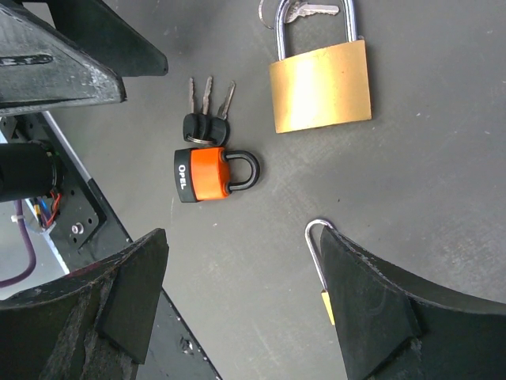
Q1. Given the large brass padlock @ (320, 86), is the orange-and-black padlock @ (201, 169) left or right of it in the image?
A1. Left.

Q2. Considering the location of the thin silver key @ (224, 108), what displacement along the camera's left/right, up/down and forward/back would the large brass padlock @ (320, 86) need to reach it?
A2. Left: 69 mm; down: 0 mm; forward: 53 mm.

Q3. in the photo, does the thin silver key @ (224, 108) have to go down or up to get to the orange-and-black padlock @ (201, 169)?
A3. Down.

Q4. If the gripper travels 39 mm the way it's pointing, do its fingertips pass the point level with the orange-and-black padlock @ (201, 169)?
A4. Nope.

